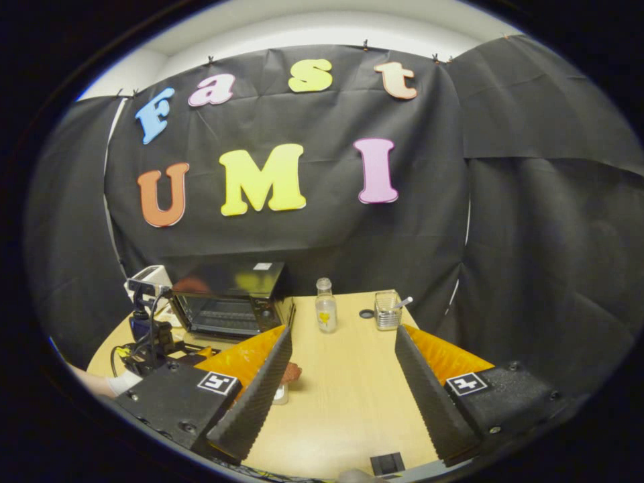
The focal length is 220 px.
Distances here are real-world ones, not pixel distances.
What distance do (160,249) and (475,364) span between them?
1.130 metres

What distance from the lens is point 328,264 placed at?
2.780 ft

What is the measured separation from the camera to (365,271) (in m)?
0.855

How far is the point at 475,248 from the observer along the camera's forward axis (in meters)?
0.721

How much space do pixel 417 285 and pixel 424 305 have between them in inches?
5.56

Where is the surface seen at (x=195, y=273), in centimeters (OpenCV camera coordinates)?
(-43.9, 11.9, 63.7)

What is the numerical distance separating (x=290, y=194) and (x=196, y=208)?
0.402 metres

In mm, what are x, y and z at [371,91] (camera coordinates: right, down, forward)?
(183, -707, 657)

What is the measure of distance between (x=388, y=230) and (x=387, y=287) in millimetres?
284

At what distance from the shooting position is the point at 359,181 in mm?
763

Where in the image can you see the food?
(292,371)

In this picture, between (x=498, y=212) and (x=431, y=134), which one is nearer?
(x=498, y=212)

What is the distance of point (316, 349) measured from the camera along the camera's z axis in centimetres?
52.6

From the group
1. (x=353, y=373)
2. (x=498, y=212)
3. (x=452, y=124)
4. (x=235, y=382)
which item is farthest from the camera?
(x=452, y=124)

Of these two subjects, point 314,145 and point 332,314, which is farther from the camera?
point 314,145

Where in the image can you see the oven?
[229,301]

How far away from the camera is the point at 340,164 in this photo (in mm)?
749

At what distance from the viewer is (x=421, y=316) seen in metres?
0.914

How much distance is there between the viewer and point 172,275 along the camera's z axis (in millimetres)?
840
